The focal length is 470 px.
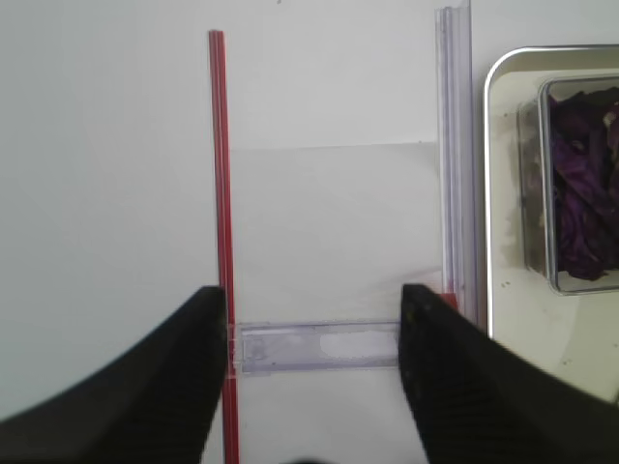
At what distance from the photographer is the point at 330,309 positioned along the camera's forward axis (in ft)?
1.14

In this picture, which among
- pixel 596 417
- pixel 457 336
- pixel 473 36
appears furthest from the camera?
pixel 473 36

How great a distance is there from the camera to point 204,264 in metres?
0.35

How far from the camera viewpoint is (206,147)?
34.3 centimetres

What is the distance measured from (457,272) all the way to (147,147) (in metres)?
0.24

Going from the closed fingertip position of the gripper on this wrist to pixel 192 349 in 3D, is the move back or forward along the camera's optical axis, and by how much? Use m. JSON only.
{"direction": "back", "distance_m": 0.030}

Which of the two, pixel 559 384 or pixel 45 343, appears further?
pixel 45 343

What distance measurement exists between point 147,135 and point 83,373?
0.18 metres

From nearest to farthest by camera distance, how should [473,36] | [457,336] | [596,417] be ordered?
[596,417] → [457,336] → [473,36]

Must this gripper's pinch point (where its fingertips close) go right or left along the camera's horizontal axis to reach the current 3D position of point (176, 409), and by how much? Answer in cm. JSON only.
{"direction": "left", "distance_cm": 2.4}

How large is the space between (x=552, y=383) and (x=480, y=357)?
0.01 m

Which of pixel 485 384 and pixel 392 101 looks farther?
pixel 392 101

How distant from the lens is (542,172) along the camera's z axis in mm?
305

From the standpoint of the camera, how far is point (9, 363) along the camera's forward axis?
1.156 feet

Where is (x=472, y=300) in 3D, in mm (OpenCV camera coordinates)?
(117, 66, 345)

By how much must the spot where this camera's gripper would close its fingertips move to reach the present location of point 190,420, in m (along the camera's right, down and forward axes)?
(-0.024, 0.012, -0.031)

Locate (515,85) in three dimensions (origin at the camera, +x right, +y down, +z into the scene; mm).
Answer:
(145, -87, 337)

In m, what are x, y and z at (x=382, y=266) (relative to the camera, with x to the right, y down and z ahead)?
(0.052, 0.042, 0.346)

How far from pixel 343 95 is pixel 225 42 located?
0.09m

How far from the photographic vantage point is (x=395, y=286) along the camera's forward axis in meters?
0.35

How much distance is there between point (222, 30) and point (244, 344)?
228 millimetres

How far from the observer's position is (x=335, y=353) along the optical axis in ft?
1.15

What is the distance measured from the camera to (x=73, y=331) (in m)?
0.35

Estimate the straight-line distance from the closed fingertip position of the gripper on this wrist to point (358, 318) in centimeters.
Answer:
23.5

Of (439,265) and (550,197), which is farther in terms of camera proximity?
(439,265)

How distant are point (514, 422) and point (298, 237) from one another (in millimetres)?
287

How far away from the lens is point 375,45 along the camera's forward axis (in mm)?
337
